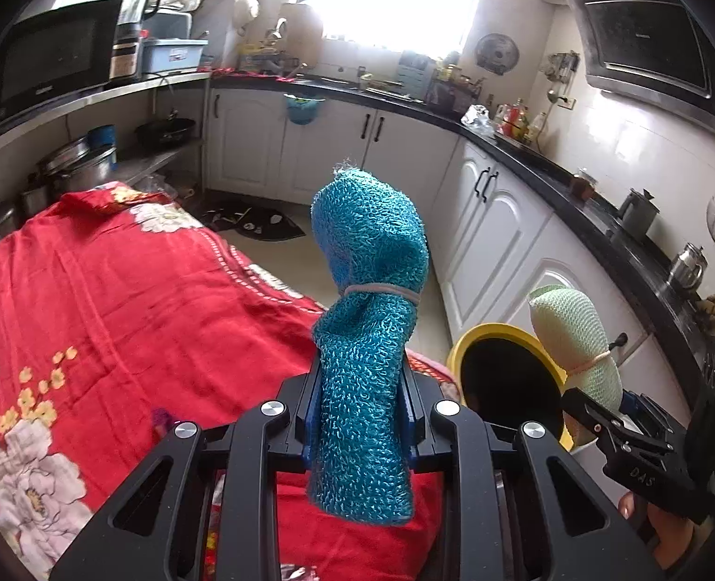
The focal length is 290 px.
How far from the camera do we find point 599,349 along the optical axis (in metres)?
0.153

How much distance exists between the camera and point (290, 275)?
120.3 cm

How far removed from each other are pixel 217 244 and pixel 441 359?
0.923 meters

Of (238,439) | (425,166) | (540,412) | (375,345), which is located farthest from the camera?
(425,166)

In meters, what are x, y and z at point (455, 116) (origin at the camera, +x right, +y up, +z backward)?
(0.566, 0.996, -1.360)

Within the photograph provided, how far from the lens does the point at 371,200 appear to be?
0.119 meters

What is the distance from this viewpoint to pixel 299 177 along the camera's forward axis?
1363 millimetres

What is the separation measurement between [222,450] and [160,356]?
21.8cm

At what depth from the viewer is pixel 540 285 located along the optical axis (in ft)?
1.904

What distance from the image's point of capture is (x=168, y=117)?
3.460ft

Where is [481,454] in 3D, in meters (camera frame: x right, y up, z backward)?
(0.031, -0.041, -0.058)

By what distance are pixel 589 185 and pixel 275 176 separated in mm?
1370

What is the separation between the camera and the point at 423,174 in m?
1.317

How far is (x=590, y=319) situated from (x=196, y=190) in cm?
161.1

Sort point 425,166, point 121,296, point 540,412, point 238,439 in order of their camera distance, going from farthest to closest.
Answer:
point 425,166 > point 540,412 > point 121,296 > point 238,439

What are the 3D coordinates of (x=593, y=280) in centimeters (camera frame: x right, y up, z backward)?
(45.2, 1.7, -41.5)

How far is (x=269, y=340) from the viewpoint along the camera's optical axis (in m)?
0.283

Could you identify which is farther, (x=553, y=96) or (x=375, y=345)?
(x=553, y=96)

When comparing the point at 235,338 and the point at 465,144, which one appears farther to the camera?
the point at 465,144

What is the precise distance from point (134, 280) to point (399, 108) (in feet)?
4.115

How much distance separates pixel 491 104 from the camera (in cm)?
138.9

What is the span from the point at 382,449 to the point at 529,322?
0.657 metres

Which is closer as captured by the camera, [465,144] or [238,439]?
[238,439]
